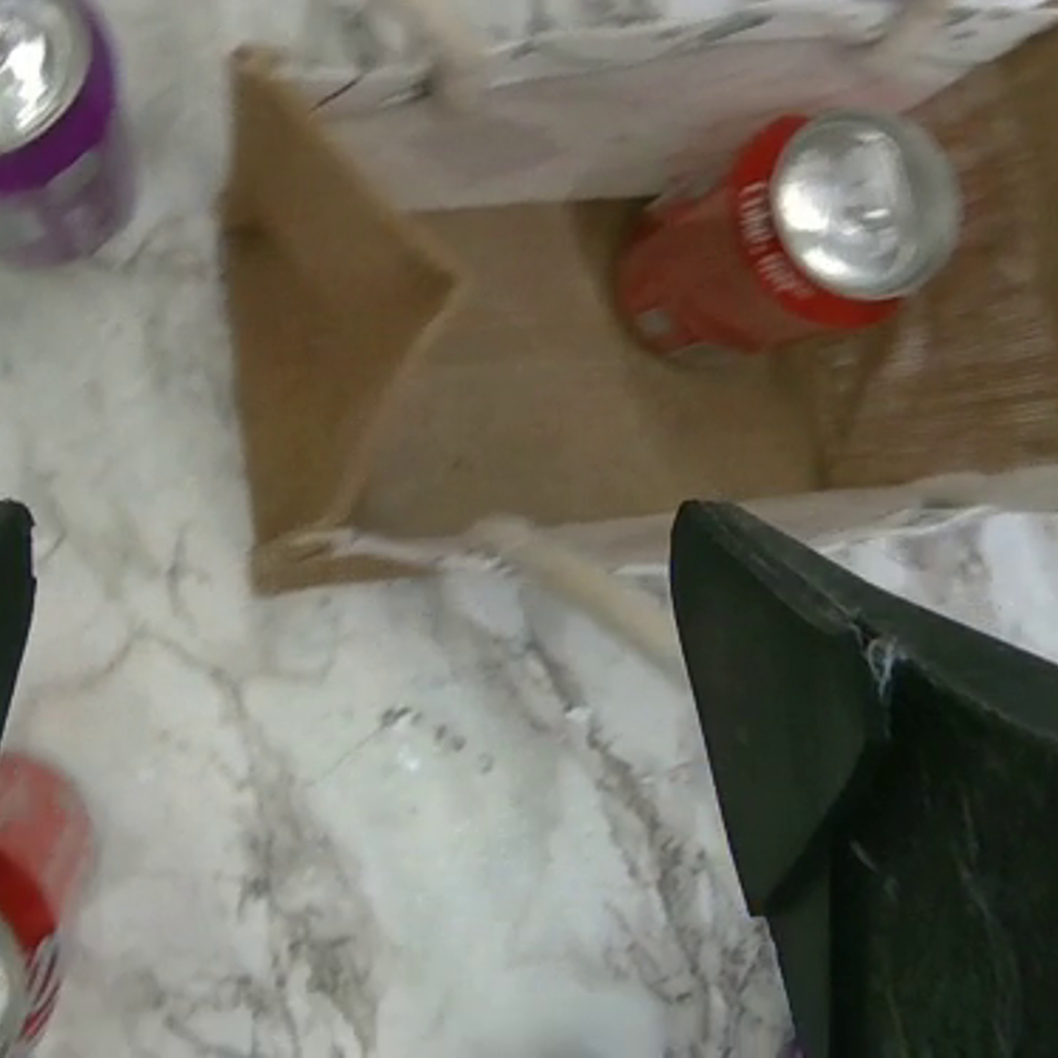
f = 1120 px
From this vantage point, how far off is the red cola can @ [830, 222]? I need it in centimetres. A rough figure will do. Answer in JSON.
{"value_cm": 30}
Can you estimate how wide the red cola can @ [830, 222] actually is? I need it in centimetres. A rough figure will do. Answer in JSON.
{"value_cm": 6}
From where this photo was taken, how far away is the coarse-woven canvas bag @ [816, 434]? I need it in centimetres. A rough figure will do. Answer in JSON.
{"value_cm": 41}
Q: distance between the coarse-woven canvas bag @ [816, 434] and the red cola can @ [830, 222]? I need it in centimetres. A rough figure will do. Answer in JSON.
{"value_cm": 13}
